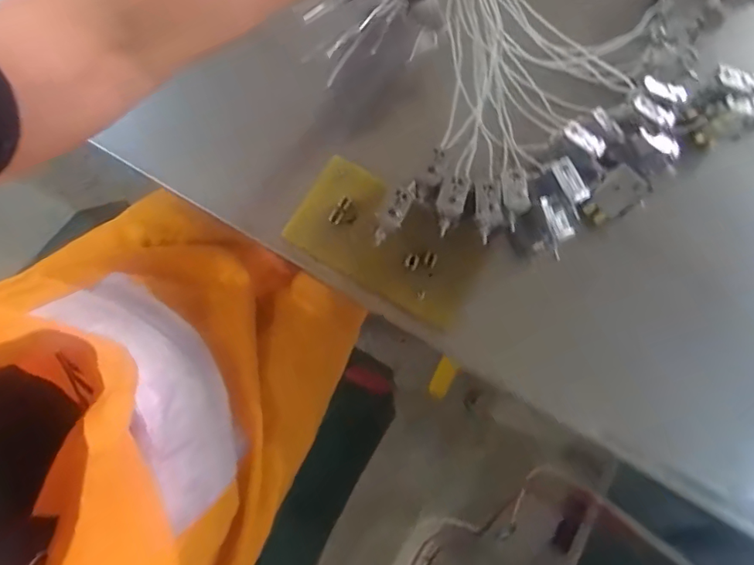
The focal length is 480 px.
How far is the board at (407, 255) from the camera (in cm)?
46.1
